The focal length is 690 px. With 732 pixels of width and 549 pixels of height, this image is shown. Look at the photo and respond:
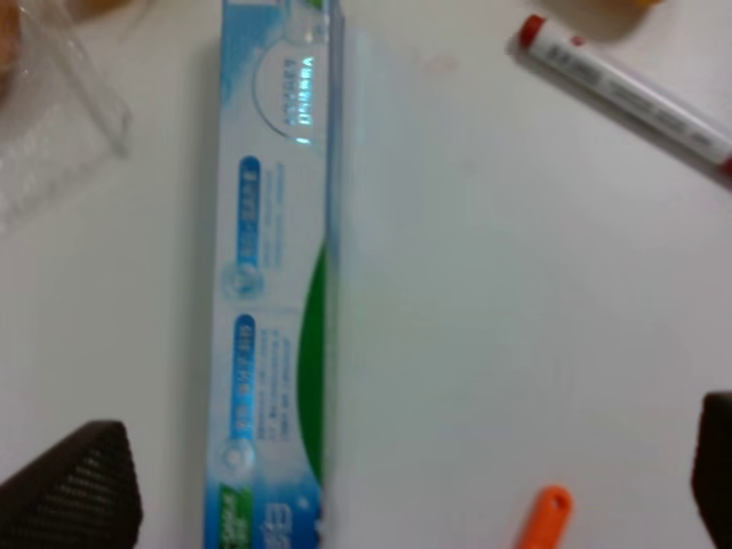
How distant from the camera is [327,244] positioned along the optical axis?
0.269 metres

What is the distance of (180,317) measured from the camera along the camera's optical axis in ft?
1.054

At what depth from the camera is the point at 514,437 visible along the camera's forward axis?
299 mm

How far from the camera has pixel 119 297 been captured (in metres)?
0.326

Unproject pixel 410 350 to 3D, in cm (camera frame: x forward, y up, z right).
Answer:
(30.8, -3.5, 2.0)

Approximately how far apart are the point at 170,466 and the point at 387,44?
0.218 metres

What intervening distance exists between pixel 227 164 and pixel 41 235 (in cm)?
12.2

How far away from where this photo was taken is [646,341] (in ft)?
0.983

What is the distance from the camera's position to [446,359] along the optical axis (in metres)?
0.306

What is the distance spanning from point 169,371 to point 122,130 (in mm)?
118

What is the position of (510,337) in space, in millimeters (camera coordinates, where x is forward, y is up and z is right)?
(305, -29, 64)

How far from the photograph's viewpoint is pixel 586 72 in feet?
1.017

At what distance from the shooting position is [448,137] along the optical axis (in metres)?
0.321

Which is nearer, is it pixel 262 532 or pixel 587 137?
pixel 262 532

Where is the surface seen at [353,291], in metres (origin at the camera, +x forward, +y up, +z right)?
(0.315, -0.009, -0.005)

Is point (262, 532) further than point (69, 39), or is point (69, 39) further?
point (69, 39)

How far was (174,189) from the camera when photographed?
331 millimetres

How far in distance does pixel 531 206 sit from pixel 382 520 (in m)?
0.152

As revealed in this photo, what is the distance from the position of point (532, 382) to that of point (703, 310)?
7.9 cm

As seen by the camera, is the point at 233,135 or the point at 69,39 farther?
the point at 69,39

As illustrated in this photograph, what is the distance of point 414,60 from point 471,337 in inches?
5.23
